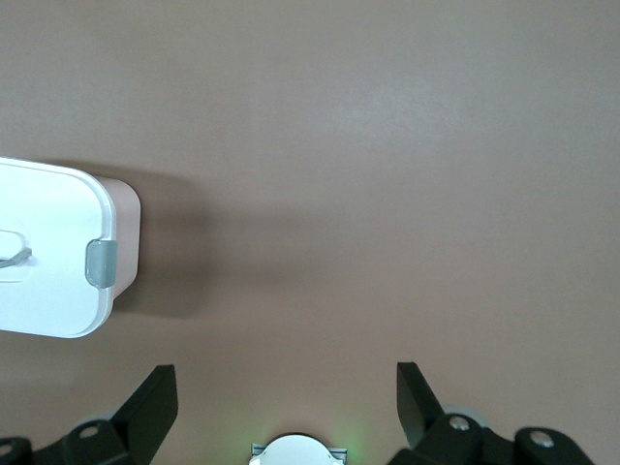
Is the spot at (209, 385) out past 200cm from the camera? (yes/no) No
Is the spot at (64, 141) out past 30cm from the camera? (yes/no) Yes
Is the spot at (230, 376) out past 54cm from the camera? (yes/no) Yes
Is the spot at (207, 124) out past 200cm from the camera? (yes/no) No
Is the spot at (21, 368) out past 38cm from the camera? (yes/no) Yes
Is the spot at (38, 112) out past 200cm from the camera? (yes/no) No
